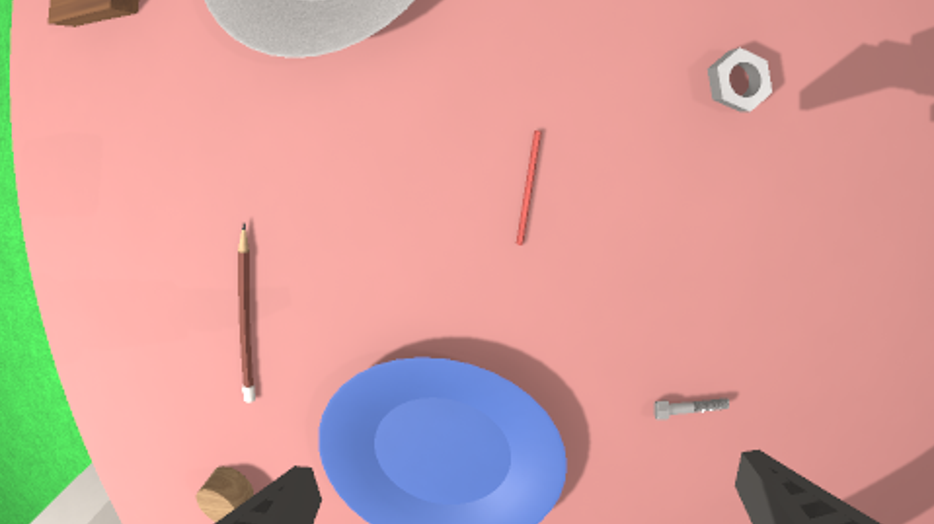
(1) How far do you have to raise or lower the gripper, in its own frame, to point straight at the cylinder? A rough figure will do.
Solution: I'd say 19 cm down.
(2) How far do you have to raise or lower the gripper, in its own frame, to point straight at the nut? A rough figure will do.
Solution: I'd say 10 cm up.
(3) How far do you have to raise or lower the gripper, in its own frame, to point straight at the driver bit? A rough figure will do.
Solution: I'd say 3 cm up.
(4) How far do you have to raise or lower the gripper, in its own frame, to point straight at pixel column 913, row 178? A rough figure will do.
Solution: I'd say 5 cm up.
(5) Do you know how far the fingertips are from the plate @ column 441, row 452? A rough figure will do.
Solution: The plate @ column 441, row 452 is 26 cm away.
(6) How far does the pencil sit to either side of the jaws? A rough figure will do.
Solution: Probably 18 cm left.
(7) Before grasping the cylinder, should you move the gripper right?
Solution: no
